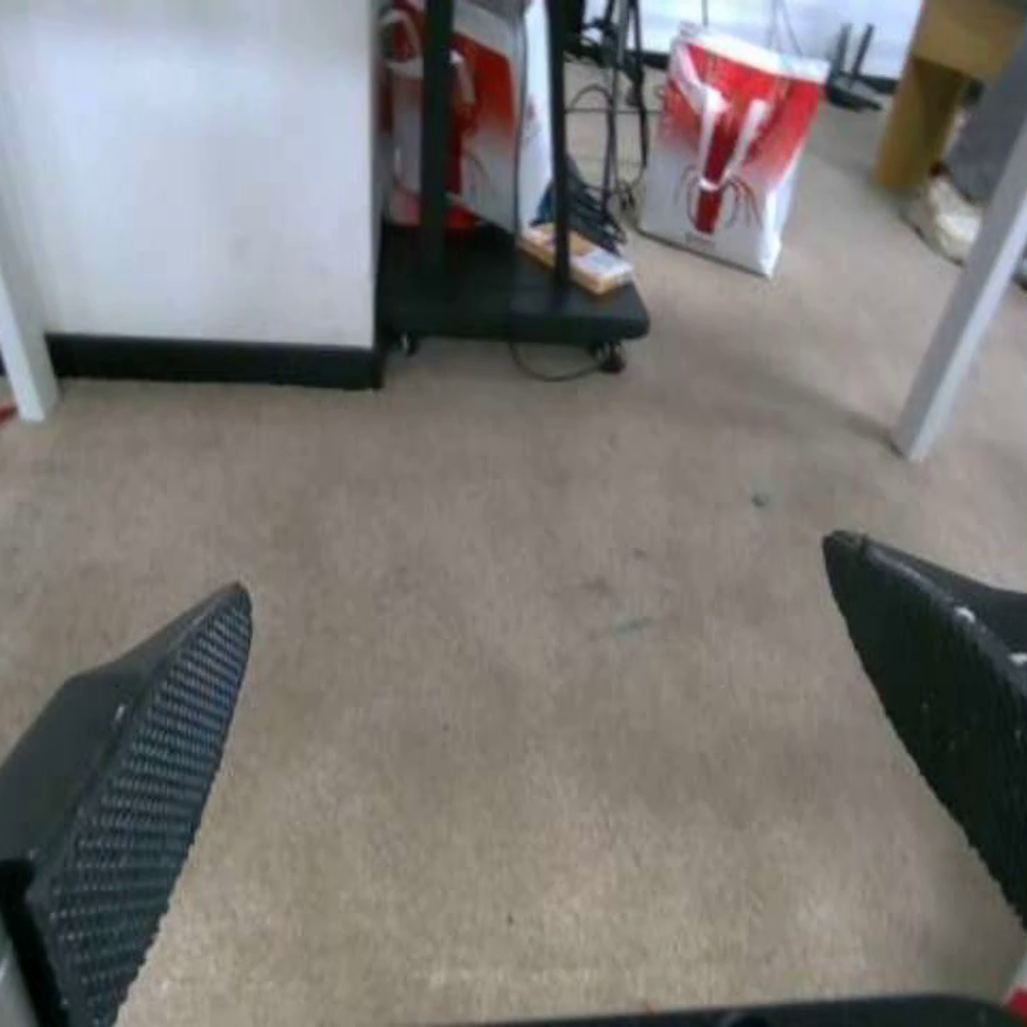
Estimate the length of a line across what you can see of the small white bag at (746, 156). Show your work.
Real size ≈ 28.0 cm
Edges: (654, 131), (797, 170)
Apparent size = √((797 - 654)² + (170 - 131)²) = 148 px
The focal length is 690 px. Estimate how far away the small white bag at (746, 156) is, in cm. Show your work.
Distance from the camera = focal length · real size / apparent size = 690 · 28.0 / 148 = 130.5 cm
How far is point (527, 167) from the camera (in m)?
1.035
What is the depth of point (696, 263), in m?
1.413
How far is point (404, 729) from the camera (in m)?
0.616
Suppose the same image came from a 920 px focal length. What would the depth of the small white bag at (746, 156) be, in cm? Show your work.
Distance from the camera = focal length · real size / apparent size = 920 · 28.0 / 148 = 174.1 cm
